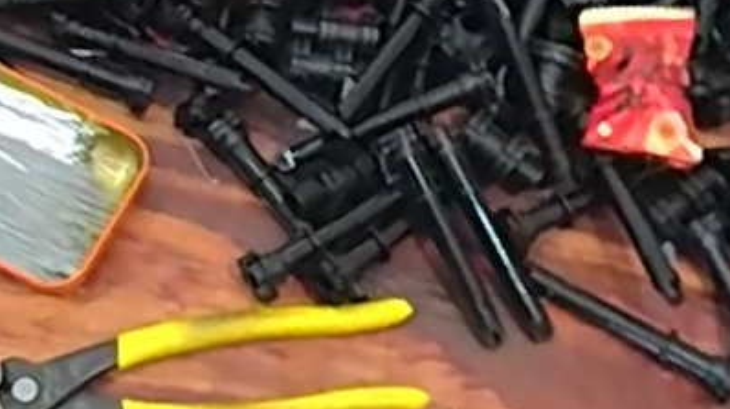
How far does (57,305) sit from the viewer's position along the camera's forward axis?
1.479 ft

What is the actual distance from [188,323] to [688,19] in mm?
250

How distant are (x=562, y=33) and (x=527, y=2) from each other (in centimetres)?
2.4

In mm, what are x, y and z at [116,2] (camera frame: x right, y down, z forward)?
(-108, -88, 481)

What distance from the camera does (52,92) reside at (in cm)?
48.1

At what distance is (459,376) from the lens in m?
0.465

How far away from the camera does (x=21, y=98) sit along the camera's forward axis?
0.477 meters

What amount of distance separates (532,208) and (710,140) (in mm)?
96

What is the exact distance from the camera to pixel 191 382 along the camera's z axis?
44.1 centimetres

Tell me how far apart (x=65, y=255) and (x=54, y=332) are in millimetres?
34

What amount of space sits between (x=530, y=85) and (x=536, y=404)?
0.435ft

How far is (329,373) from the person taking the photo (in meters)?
0.460

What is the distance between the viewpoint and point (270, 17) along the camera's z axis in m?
0.498

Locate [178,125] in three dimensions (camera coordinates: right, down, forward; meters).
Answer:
(-0.080, -0.034, 0.481)

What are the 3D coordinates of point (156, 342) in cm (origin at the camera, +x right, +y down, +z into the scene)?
(-8.2, 5.4, 43.9)

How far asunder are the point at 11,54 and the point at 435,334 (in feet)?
0.716

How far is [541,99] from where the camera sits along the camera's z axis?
492mm

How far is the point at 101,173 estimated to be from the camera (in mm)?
469
